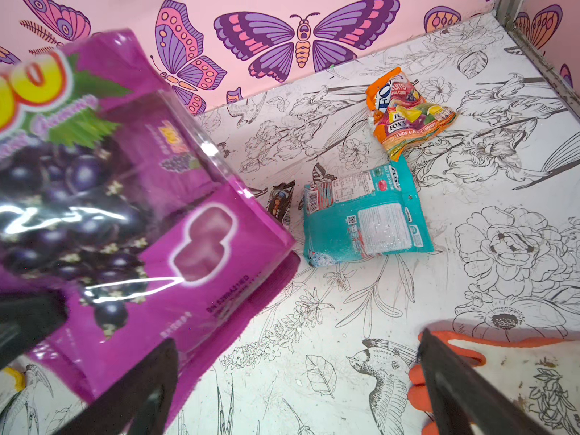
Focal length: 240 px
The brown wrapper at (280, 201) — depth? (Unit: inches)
15 inches

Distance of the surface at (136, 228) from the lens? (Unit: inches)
4 inches

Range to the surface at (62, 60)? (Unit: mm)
99 millimetres

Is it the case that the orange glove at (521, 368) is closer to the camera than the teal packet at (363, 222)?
Yes

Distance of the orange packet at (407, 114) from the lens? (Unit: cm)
36 centimetres

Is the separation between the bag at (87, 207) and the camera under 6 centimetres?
No

